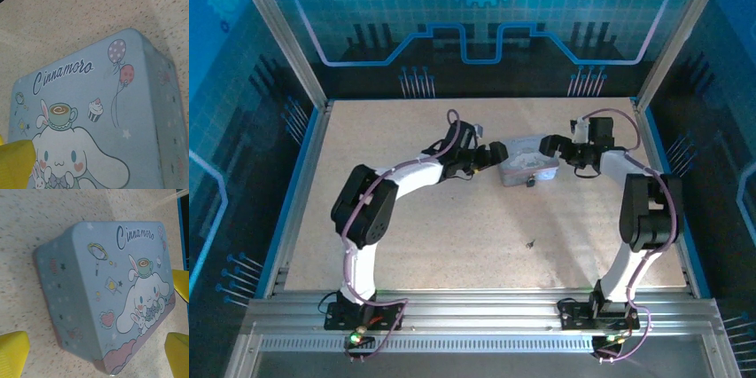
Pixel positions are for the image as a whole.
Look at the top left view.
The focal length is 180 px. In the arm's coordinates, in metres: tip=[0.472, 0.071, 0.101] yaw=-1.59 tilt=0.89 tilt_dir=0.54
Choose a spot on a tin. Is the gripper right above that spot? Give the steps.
Tin: at (109, 130)
Going straight down, the gripper lands at: (132, 146)
Offset right in the picture ≈ -0.017 m
Offset up in the picture ≈ 0.009 m
Picture right, in the arm's axes = (cos(yaw), sin(yaw)) = (cos(-1.59), sin(-1.59)) = (-0.019, -1.000)
Picture up, in the arm's axes = (-sin(yaw), cos(yaw)) = (1.000, -0.019)
Move = offset right × picture right + offset up × picture up = -0.017 × (-0.019, -1.000) + 0.009 × (1.000, -0.019) = (0.009, 0.017) m
New position = tip + move = (0.472, 0.071) + (0.009, 0.017) = (0.481, 0.088) m
Distance to move = √(0.009² + 0.017²) = 0.019 m
Lined up (within 0.02 m)? 0.019 < 0.02, so yes
